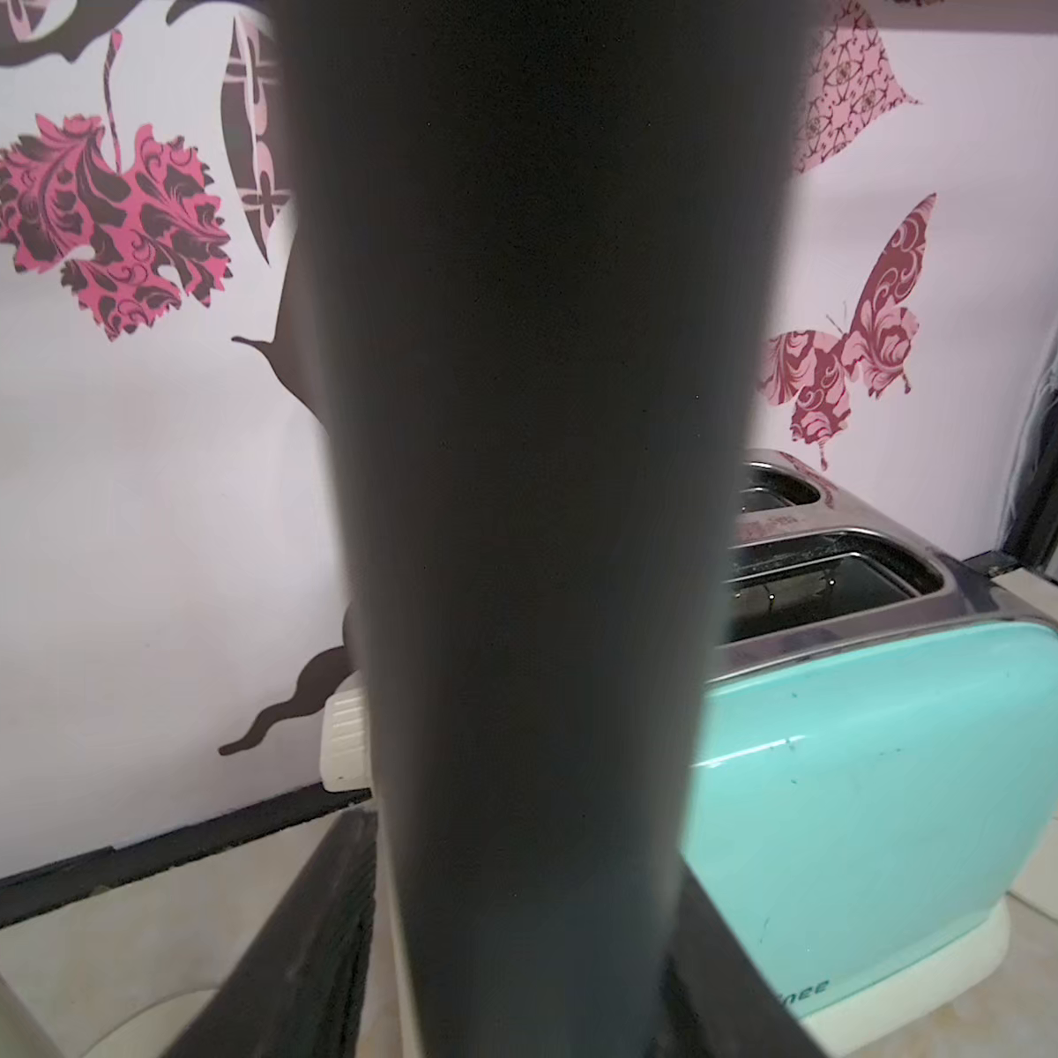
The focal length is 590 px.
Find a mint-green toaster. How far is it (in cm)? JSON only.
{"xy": [900, 696], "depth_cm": 17.1}
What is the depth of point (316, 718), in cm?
37.6
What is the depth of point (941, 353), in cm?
47.6
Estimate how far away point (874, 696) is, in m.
0.17
